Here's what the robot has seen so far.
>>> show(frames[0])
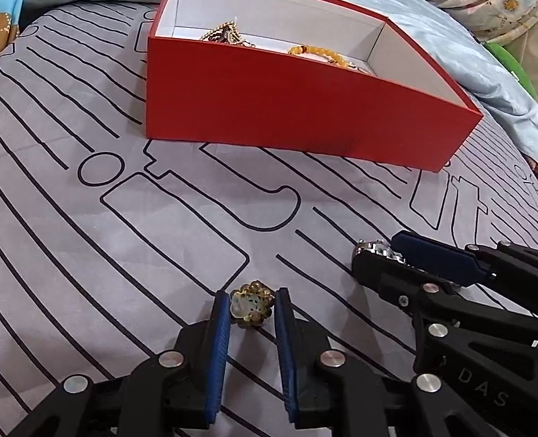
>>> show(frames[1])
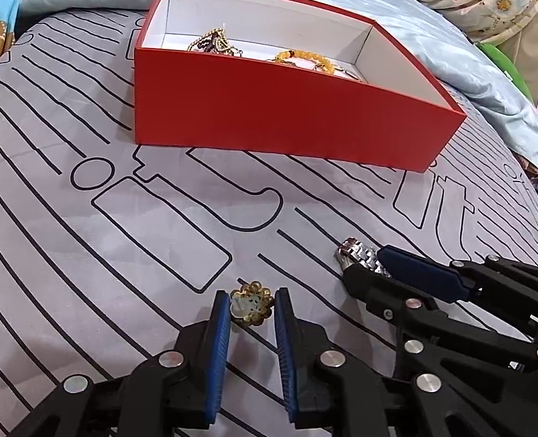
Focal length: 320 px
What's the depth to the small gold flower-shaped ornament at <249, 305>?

0.127 meters

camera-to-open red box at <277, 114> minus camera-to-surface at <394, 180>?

-0.049 meters

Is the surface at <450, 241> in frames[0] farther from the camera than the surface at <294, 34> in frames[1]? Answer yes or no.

No

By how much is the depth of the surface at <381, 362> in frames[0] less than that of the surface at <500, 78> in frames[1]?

0.485 meters

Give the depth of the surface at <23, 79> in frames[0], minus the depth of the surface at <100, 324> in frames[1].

0.054 meters

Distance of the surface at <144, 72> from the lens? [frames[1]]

0.140 meters

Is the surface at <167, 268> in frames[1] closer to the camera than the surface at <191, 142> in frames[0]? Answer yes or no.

Yes

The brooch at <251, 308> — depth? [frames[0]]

0.127 meters

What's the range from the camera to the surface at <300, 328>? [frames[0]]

0.095 meters

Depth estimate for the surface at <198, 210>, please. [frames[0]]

0.156 meters

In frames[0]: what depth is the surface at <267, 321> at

0.134 meters

